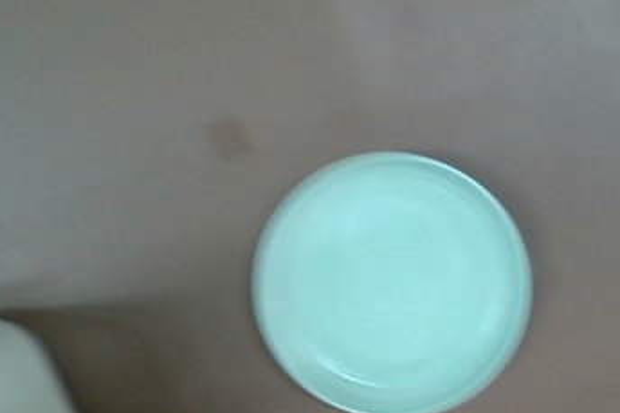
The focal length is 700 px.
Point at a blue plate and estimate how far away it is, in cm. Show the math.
Position in the image: (392, 264)
Edges: (253, 284), (530, 284)
Size in the image = 530 − 253 = 277 px
Real size ≈ 20.7 cm
Depth = focal length × real size / size in the image = 700 × 20.7 / 277 = 52.3 cm
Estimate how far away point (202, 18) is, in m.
0.49
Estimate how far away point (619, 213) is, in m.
0.54
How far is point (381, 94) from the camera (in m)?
0.51
